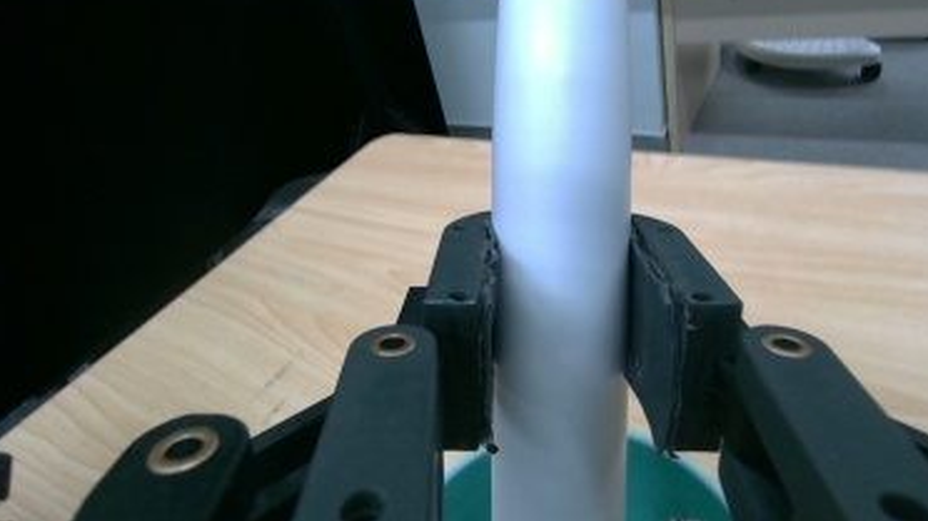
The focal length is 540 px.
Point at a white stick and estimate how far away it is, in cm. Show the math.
Location: (562, 88)
Edges: (494, 223), (629, 224)
Apparent size = √((629 − 494)² + (224 − 223)²) = 135 px
Real size ≈ 2.2 cm
Depth = focal length × real size / apparent size = 540 × 2.2 / 135 = 8.8 cm
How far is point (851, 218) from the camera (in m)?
0.328
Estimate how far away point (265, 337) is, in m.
0.357
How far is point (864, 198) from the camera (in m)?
0.340
